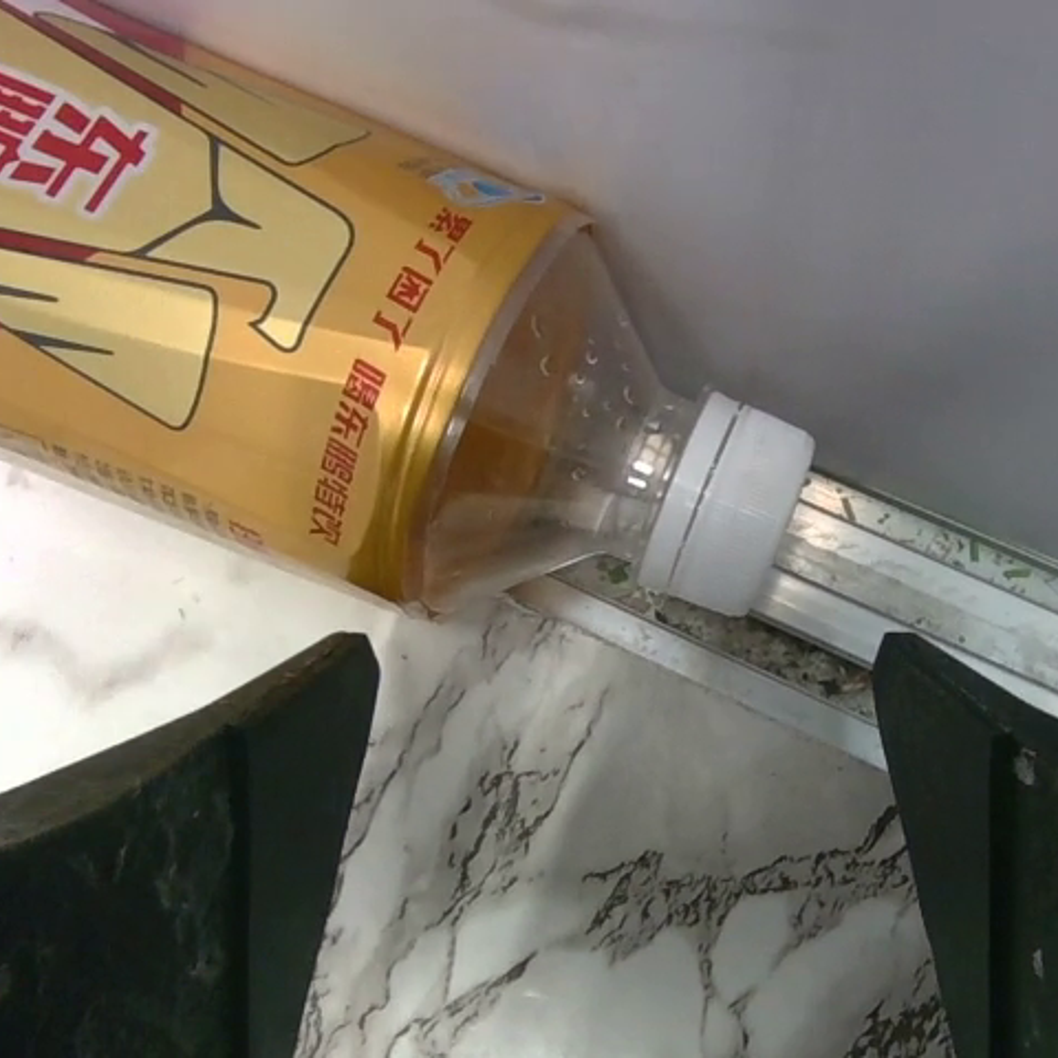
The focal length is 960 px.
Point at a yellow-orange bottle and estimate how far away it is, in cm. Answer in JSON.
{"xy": [217, 296], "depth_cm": 11.5}
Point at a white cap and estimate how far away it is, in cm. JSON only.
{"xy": [741, 472], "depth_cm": 12.5}
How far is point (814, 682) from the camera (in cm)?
18.1
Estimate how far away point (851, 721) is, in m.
0.173
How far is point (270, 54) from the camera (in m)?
0.133
